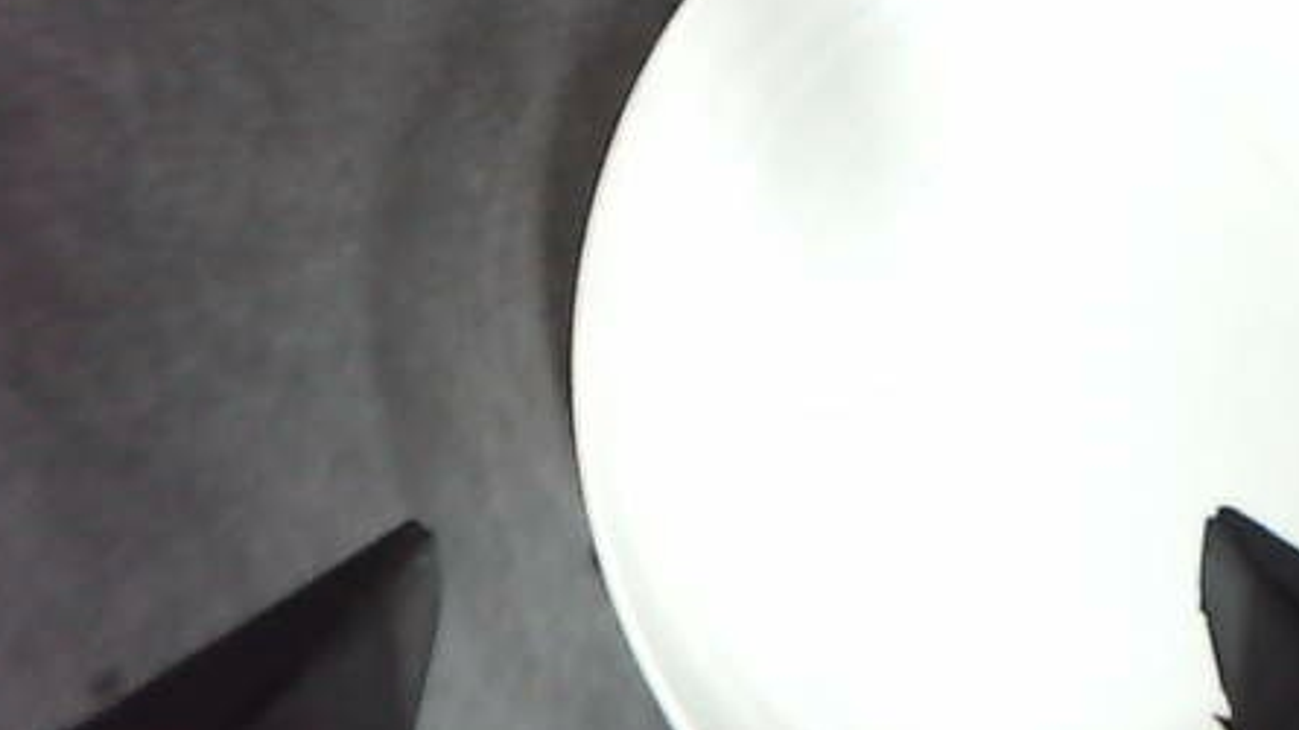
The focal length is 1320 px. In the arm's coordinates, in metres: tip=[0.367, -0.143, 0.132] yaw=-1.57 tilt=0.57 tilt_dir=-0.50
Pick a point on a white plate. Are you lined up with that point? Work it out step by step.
White plate: pixel (1096, 325)
Going straight down, the gripper lands at: (659, 500)
Gap right in the image ~ 0.084 m
Gap up in the image ~ 0.030 m
Image right, in the arm's axes = (cos(yaw), sin(yaw)) = (cos(-1.57), sin(-1.57)) = (0.001, -1.000)
Image up, in the arm's axes = (-sin(yaw), cos(yaw)) = (1.000, 0.001)
Move = gap right * image right + gap up * image up = 0.084 * (0.001, -1.000) + 0.030 * (1.000, 0.001) = (0.030, -0.084) m
New position = tip + move = (0.367, -0.143) + (0.030, -0.084) = (0.397, -0.227) m
Distance to move = sqrt(0.030**2 + (-0.084)**2) = 0.089 m
Lined up (within 0.02 m)? 0.089 >= 0.02, so no
